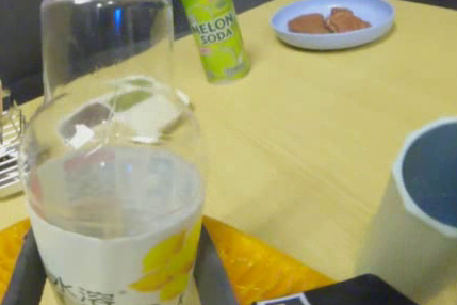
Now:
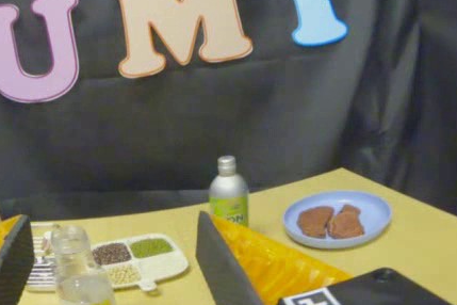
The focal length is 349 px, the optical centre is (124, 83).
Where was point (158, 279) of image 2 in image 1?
[159, 128]
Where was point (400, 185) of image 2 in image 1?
hidden
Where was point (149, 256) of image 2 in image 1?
[133, 106]
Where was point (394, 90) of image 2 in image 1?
out of view
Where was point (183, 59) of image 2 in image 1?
out of view
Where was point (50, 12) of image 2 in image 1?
out of view
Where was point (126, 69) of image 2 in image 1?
out of view
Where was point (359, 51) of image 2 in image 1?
out of view
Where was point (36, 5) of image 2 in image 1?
out of view
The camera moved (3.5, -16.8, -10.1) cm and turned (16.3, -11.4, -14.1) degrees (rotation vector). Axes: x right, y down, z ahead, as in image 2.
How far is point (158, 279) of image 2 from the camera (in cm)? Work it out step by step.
Match in image 1: (159, 128)
Lens distortion: too large to triangulate
Estimated depth ≈ 43.6 cm
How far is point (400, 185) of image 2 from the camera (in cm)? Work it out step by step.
Match in image 1: hidden, so can't triangulate
Estimated depth ≈ 79.0 cm
